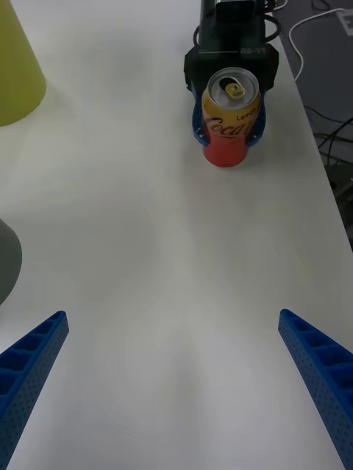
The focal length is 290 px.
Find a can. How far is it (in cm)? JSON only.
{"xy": [231, 121], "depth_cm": 29.6}
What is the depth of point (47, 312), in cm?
35.3
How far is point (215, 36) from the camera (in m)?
0.288
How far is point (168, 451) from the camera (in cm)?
28.9
